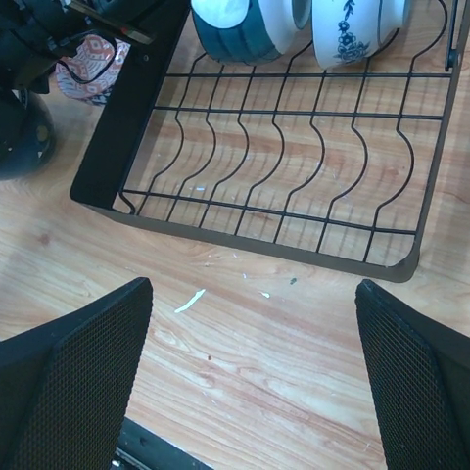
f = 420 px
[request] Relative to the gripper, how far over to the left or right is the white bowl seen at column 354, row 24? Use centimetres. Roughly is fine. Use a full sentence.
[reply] Measured sideways from the fingers, the position of the white bowl seen at column 354, row 24 is 6 cm to the right.
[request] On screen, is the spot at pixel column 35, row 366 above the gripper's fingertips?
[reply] No.
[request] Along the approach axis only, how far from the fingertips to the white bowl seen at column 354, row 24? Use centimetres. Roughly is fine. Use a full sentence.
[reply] For the fingertips to be even with the white bowl seen at column 354, row 24, the arm must advance 22 cm.
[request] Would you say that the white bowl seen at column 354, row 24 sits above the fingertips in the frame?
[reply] Yes.
